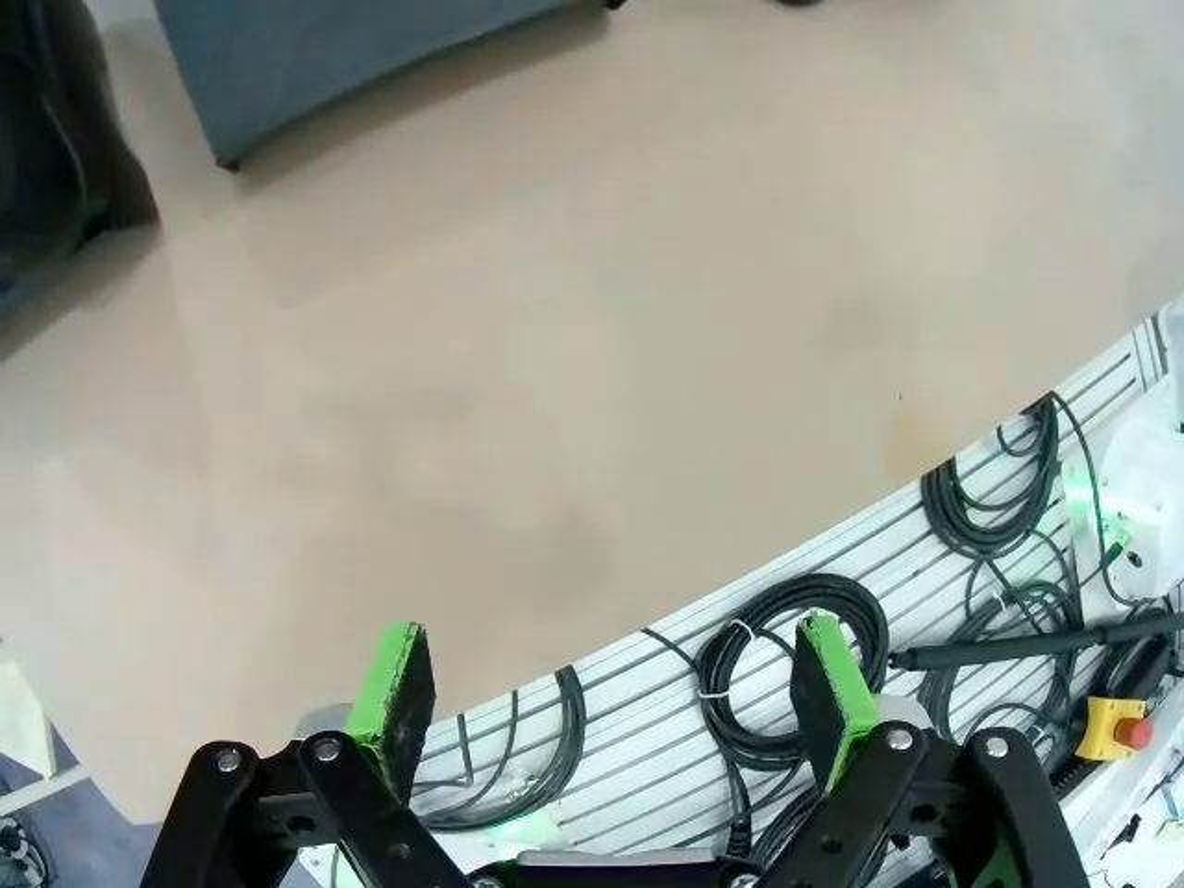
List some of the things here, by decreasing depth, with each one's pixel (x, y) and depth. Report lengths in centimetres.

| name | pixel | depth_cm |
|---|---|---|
| coiled black cable | [1040, 604] | 57.6 |
| yellow emergency stop button | [1116, 729] | 54.4 |
| black rod | [951, 655] | 54.1 |
| coiled black cable | [946, 502] | 53.6 |
| coiled black cable | [715, 665] | 51.3 |
| coiled black cable | [463, 816] | 51.2 |
| dark grey cabinet | [248, 69] | 23.8 |

